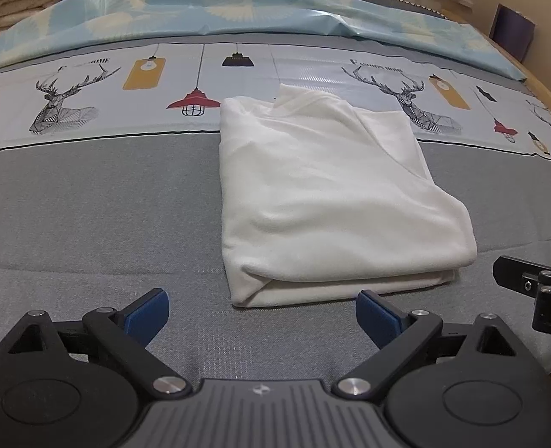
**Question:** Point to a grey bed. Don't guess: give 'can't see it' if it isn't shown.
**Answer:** (x=61, y=213)

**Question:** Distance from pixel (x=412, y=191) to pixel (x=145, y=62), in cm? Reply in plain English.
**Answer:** The straight-line distance between pixel (x=145, y=62) and pixel (x=412, y=191) is 50.8 centimeters.

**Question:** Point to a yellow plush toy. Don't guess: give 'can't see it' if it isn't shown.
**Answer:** can't see it

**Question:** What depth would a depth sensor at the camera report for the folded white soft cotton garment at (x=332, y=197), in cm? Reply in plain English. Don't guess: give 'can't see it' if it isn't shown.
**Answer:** The folded white soft cotton garment at (x=332, y=197) has a depth from the camera of 28.1 centimeters.

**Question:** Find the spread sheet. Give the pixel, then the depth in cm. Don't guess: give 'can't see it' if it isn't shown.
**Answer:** (x=230, y=15), 62.9 centimeters

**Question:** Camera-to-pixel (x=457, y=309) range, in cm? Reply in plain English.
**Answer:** The scene depth at pixel (x=457, y=309) is 27.1 centimeters.

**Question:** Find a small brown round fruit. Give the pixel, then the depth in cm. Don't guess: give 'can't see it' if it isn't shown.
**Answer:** can't see it

